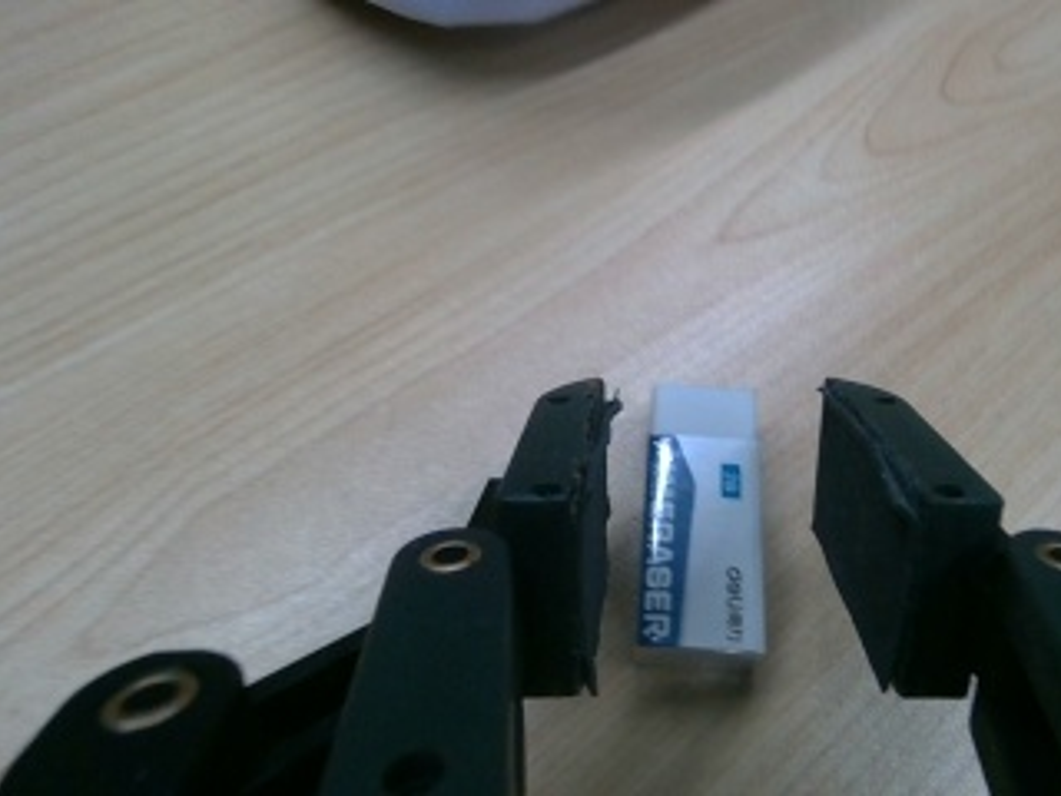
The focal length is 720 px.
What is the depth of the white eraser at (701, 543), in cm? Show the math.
Physical size ≈ 4.4 cm
Edges: (701, 389), (701, 661)
Apparent size = 661 - 389 = 272 px
Depth = focal length · physical size / apparent size = 720 · 4.4 / 272 = 11.6 cm
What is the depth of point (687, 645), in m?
0.100
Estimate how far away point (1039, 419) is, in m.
0.131
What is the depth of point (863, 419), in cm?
8.6
